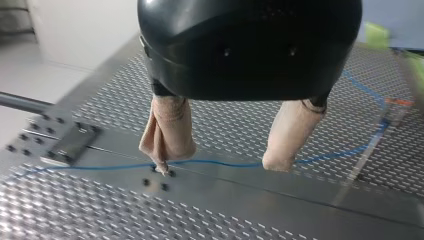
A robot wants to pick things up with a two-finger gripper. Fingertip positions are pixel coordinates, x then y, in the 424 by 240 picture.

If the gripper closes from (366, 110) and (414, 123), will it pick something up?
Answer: Yes

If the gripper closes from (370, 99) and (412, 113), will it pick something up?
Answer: No

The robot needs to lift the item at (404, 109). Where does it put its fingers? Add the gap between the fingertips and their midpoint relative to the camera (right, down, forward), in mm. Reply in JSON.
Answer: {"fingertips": [[376, 110], [406, 121]], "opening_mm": 45, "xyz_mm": [269, -21, 466]}

